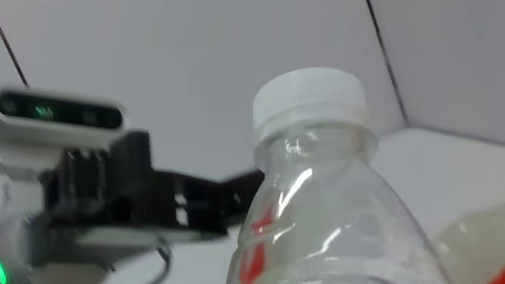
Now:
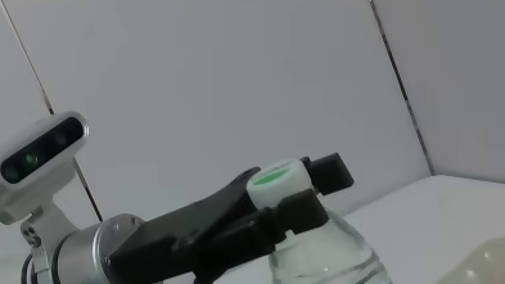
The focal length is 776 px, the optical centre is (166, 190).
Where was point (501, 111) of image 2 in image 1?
[478, 67]
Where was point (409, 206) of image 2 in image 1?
[382, 164]
